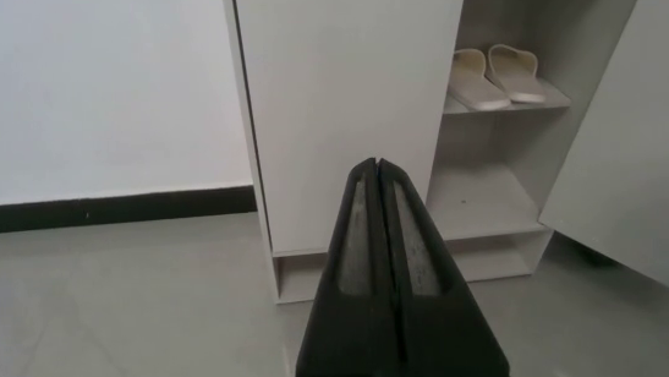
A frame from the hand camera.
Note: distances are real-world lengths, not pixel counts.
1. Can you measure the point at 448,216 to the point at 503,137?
245 millimetres
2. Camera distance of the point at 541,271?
824 millimetres
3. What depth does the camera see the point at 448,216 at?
754 millimetres
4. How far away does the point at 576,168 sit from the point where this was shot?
653 millimetres
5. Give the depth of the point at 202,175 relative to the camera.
894 millimetres
